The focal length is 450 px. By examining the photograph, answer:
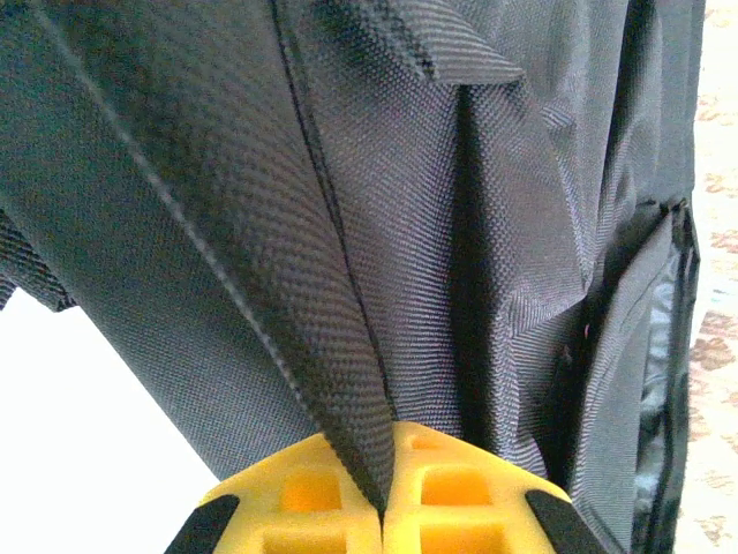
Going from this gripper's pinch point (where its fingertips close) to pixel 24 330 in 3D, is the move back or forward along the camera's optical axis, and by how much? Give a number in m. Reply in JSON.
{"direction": "forward", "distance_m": 0.042}

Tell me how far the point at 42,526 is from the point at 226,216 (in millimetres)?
163

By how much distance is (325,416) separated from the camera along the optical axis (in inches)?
2.39

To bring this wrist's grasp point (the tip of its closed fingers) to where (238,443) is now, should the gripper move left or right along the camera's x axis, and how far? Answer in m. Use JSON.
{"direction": "left", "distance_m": 0.033}

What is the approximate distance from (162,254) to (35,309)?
0.078 metres

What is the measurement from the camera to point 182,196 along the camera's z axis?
47mm

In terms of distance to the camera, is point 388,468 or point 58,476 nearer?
point 388,468

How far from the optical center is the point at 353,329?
0.215 ft

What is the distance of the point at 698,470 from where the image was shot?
72.3cm

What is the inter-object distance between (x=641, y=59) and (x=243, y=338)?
19.9 centimetres

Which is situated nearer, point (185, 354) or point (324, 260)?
point (324, 260)

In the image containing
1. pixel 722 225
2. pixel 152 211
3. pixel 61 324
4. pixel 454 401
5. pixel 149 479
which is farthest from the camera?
pixel 722 225

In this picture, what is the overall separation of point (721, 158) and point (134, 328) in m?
0.768

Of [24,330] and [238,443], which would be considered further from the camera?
[24,330]

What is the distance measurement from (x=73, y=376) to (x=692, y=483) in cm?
89.0

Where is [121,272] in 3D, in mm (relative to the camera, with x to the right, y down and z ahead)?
(-52, -1, 92)

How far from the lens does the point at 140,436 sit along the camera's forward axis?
165 mm

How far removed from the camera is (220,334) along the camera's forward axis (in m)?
0.095

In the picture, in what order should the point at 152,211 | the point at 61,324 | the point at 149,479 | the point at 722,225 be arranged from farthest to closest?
1. the point at 722,225
2. the point at 149,479
3. the point at 61,324
4. the point at 152,211

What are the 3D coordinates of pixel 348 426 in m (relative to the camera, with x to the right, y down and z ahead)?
(-0.003, 0.021, 0.063)

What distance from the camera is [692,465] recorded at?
2.393 feet

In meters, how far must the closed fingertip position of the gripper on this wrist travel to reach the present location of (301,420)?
0.019

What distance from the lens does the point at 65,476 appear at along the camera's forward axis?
0.493 feet

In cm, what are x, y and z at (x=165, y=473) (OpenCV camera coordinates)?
(-8.1, 7.7, 17.4)

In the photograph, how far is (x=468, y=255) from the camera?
10.8 centimetres

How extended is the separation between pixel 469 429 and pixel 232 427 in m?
0.061

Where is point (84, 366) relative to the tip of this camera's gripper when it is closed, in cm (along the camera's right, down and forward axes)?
(-9.8, -0.5, 5.5)
